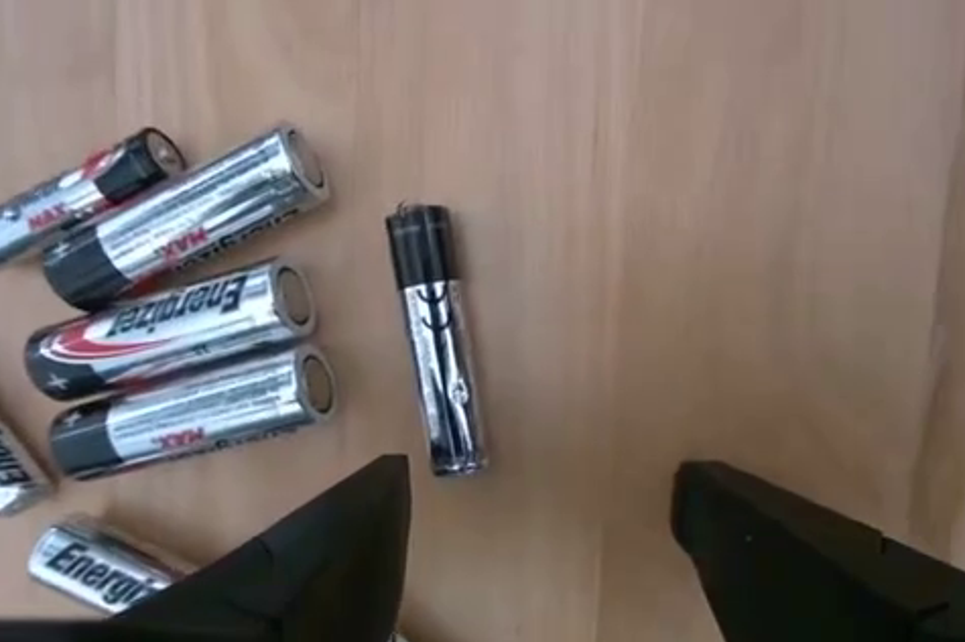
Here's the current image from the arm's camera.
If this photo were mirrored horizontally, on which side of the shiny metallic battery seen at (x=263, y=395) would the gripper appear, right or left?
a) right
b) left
b
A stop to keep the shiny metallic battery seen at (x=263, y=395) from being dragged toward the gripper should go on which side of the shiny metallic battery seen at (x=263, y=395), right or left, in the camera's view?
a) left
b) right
b
